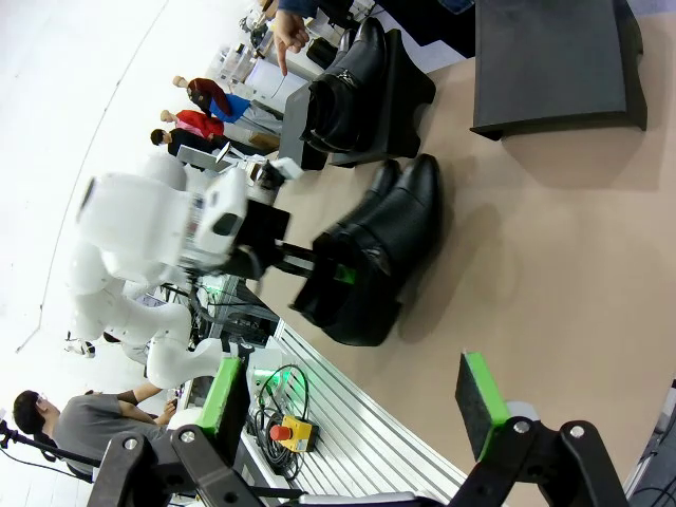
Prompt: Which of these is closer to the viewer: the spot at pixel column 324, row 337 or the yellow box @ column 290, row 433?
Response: spot at pixel column 324, row 337

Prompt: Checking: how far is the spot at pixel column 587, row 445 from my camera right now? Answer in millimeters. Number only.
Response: 78

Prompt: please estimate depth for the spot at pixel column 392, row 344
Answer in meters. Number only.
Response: 0.544

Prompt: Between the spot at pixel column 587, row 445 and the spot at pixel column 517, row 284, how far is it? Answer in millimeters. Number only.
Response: 344

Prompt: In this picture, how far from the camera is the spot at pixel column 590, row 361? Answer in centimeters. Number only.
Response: 29.1

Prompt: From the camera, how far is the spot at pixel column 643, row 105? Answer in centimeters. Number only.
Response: 28.5

